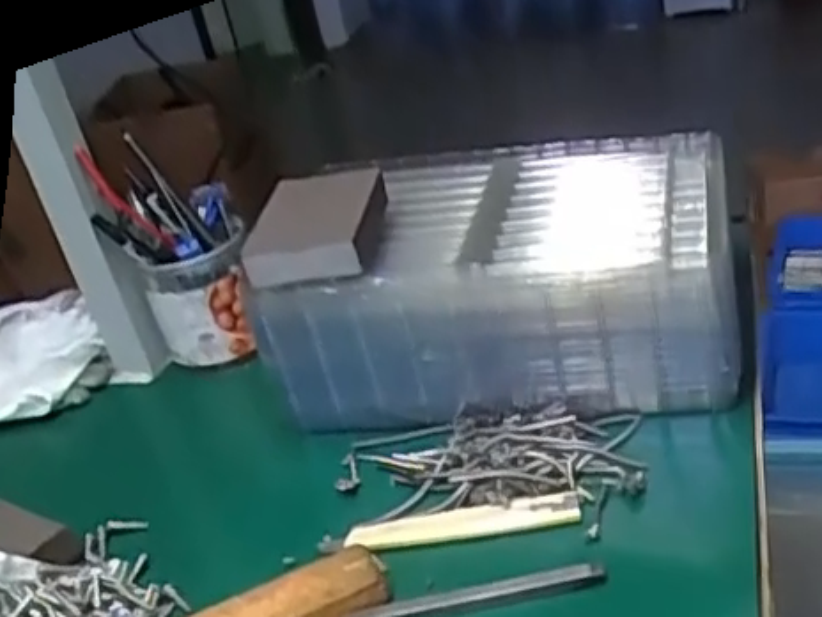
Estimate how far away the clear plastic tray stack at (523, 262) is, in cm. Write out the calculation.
Opposite edges: (244, 305), (735, 268)
Physical size ≈ 31.5 cm
Size in pixels = √((735 − 244)² + (305 − 268)²) = 492 px
Focal length ≈ 1000 px
Distance from the camera = focal length × physical size ÷ size in pixels = 1000 × 31.5 ÷ 492 = 64.0 cm
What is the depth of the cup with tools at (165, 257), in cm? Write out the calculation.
Opposite edges: (122, 132), (253, 351)
Physical size ≈ 18.0 cm
Size in pixels = √((253 − 122)² + (351 − 132)²) = 255 px
Distance from the camera = focal length × physical size ÷ size in pixels = 1000 × 18.0 ÷ 255 = 70.6 cm
